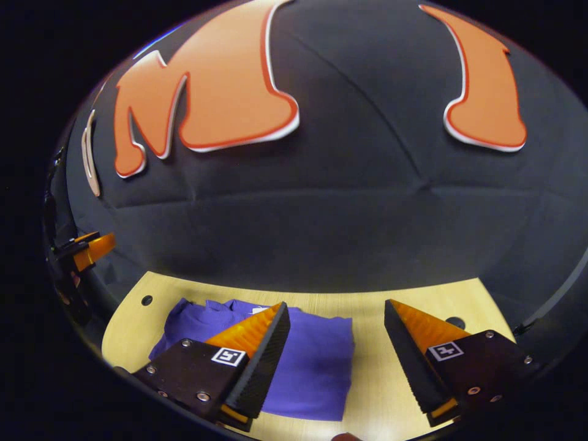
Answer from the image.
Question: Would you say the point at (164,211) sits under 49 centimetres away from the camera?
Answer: Yes.

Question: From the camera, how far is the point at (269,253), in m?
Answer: The camera is 0.375 metres from the point at (269,253).

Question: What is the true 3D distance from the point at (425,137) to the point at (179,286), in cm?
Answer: roughly 68.4 centimetres

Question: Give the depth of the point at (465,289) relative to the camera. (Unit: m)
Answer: Looks like 0.343 metres.

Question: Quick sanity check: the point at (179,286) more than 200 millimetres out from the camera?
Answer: Yes.

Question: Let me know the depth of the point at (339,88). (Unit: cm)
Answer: It's roughly 20.4 centimetres from the lens.

